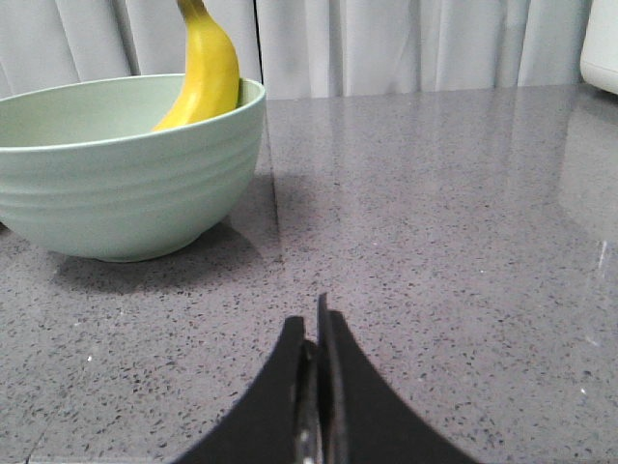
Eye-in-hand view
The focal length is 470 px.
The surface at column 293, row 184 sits 16.4 inches from the camera.
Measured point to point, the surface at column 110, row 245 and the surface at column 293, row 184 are 7.2 inches apart.
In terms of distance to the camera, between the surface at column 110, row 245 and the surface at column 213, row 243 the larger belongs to the surface at column 213, row 243.
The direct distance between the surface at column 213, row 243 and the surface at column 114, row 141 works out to 4.6 inches.
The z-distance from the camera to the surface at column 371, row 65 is 27.4 inches.
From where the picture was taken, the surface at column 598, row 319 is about 9.4 inches away.
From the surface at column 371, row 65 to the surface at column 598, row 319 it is 21.1 inches.
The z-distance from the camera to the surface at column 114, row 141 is 8.9 inches.
